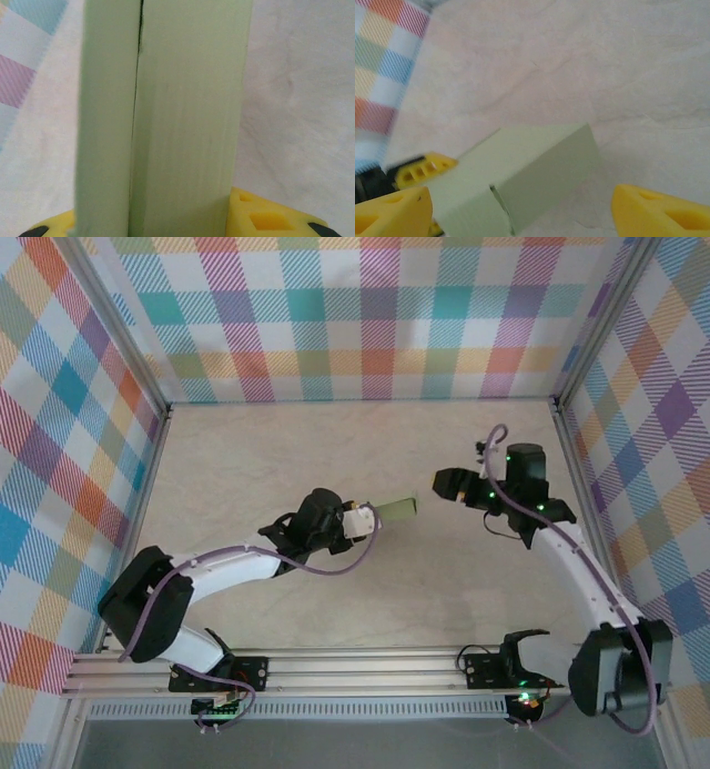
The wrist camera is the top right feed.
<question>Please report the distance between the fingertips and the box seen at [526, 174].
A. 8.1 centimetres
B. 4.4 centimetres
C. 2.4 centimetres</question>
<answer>A</answer>
